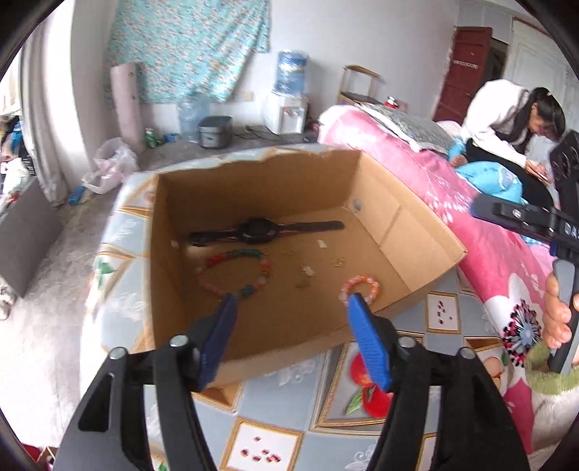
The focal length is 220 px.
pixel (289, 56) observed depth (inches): 50
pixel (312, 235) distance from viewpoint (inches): 13
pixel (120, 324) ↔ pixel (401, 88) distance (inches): 112
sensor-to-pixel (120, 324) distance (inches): 8
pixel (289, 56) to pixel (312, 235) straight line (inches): 67
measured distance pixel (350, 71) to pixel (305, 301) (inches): 89
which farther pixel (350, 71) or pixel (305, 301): pixel (350, 71)
